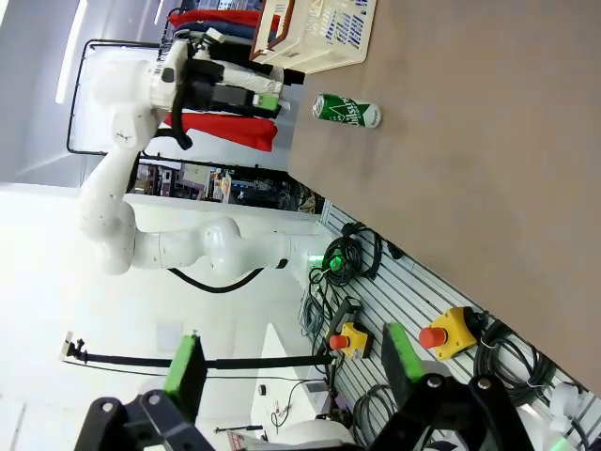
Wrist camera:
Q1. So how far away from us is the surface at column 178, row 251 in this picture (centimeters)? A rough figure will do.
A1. 87 centimeters

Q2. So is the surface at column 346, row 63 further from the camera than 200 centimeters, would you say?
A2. nope

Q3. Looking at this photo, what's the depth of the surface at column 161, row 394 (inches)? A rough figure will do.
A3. 4 inches

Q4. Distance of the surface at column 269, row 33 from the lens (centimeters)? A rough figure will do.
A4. 97 centimeters

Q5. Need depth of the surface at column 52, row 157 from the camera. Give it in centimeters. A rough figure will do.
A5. 262 centimeters

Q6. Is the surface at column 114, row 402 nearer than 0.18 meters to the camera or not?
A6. yep

